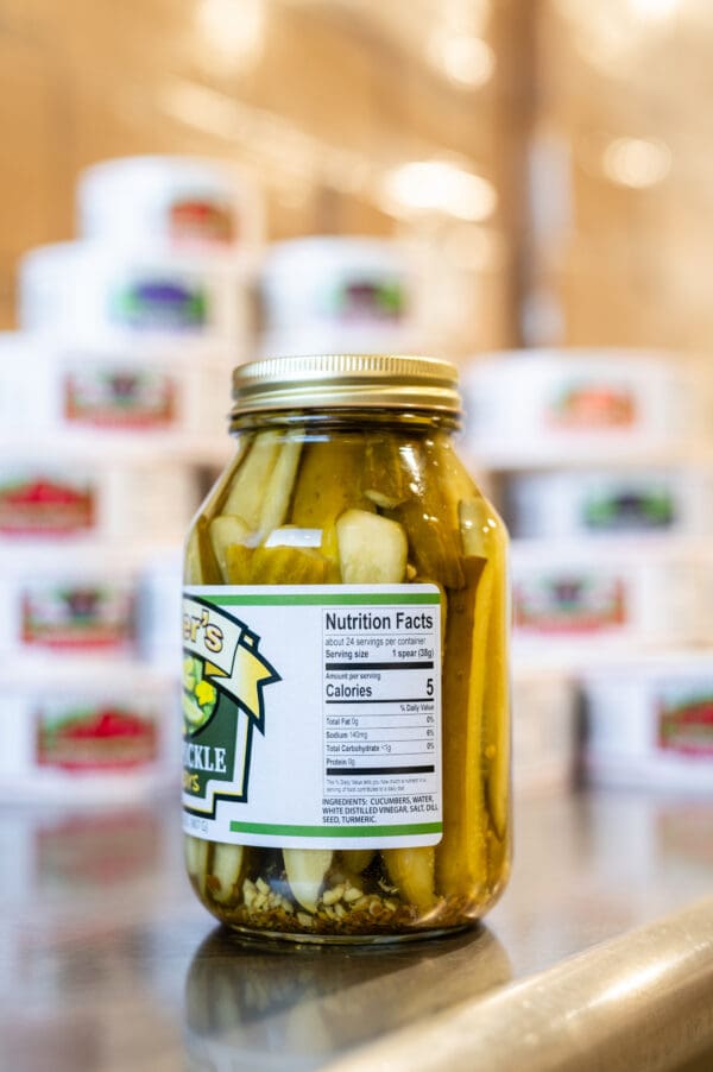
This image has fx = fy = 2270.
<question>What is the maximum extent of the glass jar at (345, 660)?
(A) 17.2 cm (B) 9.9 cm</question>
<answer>(A) 17.2 cm</answer>
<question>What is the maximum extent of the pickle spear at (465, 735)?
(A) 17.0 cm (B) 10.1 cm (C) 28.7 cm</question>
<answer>(B) 10.1 cm</answer>
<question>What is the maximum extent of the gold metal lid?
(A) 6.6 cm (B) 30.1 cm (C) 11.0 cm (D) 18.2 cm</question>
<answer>(A) 6.6 cm</answer>
